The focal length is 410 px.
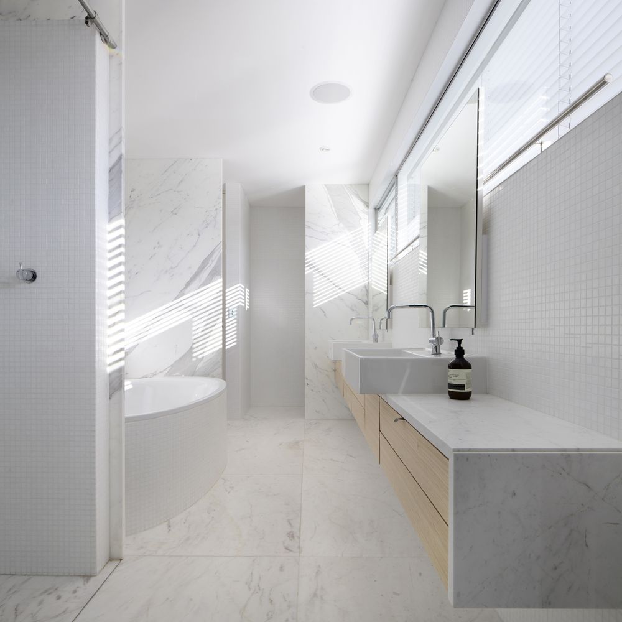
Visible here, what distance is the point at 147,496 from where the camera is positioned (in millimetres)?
2025

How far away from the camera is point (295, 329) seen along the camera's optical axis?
478 cm

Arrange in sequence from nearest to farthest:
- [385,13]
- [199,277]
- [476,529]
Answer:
[476,529], [385,13], [199,277]

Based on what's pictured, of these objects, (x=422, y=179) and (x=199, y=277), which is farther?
(x=199, y=277)

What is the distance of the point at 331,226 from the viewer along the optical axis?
13.5ft

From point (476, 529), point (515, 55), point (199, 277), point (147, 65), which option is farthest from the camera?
point (199, 277)

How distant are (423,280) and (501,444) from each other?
153 centimetres

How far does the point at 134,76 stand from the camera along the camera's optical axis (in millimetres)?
2355

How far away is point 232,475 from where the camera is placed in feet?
8.65

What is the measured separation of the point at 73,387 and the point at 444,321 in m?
1.58

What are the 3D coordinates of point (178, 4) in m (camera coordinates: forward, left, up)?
(1.81, 0.59, 1.36)

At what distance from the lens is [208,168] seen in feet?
11.8

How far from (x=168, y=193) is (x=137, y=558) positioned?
284 centimetres

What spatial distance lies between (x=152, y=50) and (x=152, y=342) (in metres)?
2.25

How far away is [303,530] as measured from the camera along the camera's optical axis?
1970 millimetres

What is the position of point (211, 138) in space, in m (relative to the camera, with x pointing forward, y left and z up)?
(3.17, 0.77, 1.34)

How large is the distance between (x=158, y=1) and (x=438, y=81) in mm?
1312

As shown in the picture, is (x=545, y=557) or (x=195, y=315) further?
(x=195, y=315)

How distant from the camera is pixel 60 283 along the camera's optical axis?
1656 millimetres

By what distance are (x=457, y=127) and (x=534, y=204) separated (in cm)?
76

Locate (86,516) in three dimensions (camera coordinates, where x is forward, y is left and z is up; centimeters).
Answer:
(163, 90, -82)

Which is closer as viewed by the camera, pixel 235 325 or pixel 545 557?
pixel 545 557

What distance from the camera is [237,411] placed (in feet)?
13.2
